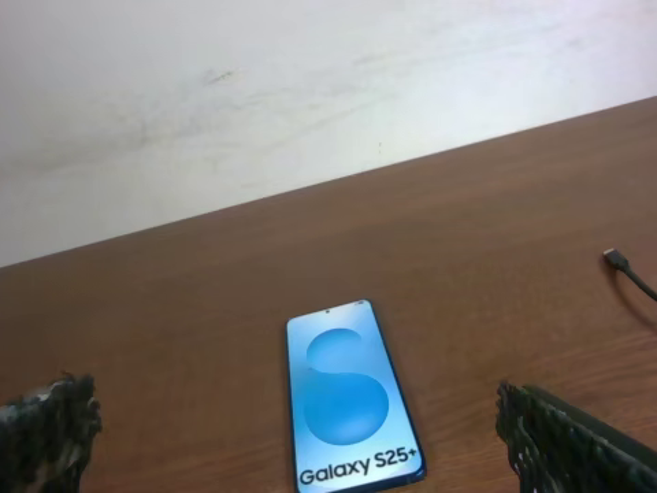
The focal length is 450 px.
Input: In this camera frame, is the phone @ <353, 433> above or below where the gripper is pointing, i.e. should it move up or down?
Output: down
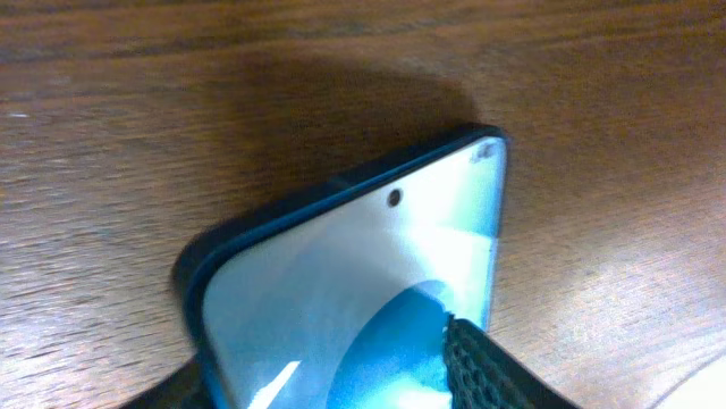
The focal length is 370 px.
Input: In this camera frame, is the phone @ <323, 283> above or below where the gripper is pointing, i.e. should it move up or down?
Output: up
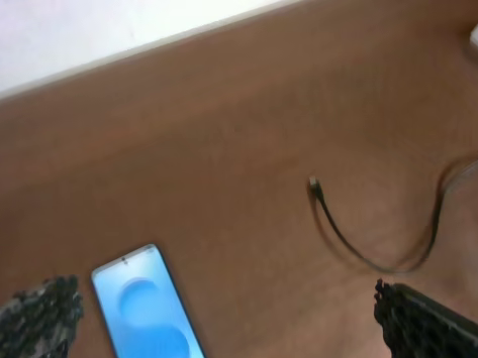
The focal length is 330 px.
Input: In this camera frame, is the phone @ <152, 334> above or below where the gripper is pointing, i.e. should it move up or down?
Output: down
